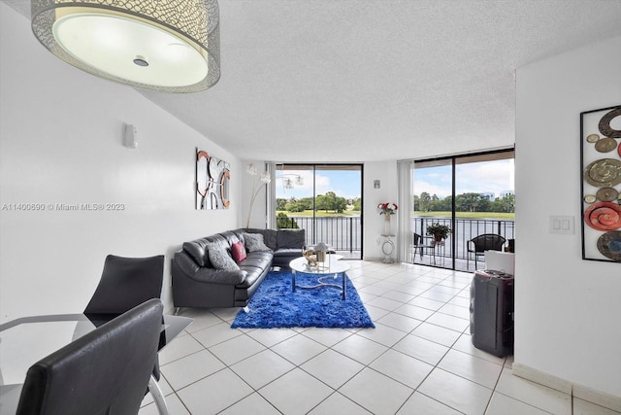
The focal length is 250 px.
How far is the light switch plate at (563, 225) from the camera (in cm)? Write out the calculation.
Opposite edges: (549, 224), (574, 224)
Actual span ≈ 18.3 cm
Apparent span = 574 − 549 = 25 px
Distance from the camera = focal length × actual span ÷ apparent span = 250 × 18.3 ÷ 25 = 183.0 cm
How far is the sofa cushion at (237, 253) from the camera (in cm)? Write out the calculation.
Opposite edges: (234, 242), (241, 261)
Actual span ≈ 34.5 cm
Apparent span = √((241 − 234)² + (261 − 242)²) = 20 px
Distance from the camera = focal length × actual span ÷ apparent span = 250 × 34.5 ÷ 20 = 431.2 cm
